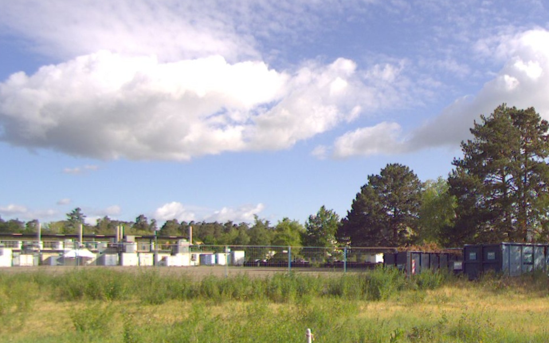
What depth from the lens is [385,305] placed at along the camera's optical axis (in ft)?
46.7

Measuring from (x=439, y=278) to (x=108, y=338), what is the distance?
44.5ft

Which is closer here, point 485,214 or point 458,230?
point 485,214

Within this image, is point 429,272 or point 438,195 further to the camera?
point 438,195

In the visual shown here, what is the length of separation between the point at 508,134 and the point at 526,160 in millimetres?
3517

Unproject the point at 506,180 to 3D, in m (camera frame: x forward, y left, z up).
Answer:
(59.54, -25.65, -0.70)

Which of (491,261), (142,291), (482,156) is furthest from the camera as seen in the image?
(482,156)

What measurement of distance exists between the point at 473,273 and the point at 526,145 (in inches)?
1742

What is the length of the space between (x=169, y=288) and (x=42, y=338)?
762cm

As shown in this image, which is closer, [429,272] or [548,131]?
[429,272]

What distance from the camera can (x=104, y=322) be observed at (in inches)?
445

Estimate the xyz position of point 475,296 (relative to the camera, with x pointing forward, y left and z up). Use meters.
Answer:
(16.11, -6.04, -3.59)

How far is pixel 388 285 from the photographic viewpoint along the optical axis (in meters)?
16.9

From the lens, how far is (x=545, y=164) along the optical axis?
5591 cm

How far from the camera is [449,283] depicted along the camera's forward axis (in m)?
18.8

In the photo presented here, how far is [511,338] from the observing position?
873 centimetres

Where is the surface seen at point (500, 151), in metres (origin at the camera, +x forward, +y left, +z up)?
(61.85, -25.74, 2.48)

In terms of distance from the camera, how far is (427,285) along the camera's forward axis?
16.5 m

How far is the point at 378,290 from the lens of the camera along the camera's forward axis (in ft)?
54.6

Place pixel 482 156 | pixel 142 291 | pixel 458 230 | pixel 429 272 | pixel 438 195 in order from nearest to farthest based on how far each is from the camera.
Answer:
pixel 142 291 → pixel 429 272 → pixel 458 230 → pixel 482 156 → pixel 438 195

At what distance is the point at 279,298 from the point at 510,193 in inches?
1836

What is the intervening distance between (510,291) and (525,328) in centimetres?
857

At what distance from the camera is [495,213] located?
5610 centimetres
